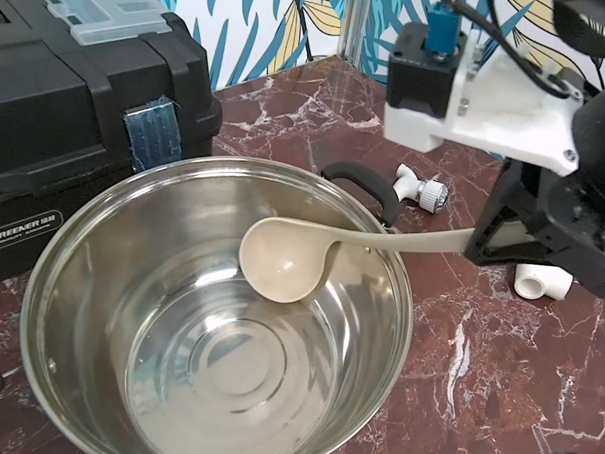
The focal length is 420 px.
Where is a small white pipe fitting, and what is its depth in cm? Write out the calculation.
Location: (539, 281)
Edge pixels: (514, 280), (570, 284)
Size in the image = √((570 - 514)² + (284 - 280)²) = 56 px
True size ≈ 6.4 cm
Distance from the camera = focal length × true size / size in the image = 420 × 6.4 / 56 = 48.0 cm
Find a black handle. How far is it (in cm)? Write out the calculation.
Location: (344, 170)
Edge pixels: (335, 163), (398, 213)
Size in the image = √((398 - 335)² + (213 - 163)²) = 80 px
True size ≈ 7.8 cm
Distance from the camera = focal length × true size / size in the image = 420 × 7.8 / 80 = 41.0 cm
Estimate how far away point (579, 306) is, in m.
0.513
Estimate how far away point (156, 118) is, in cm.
38.3
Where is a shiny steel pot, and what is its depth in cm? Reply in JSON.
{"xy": [195, 377], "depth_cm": 36.7}
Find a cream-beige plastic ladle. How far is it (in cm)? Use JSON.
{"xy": [282, 248], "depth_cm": 40.9}
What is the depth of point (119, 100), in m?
0.359
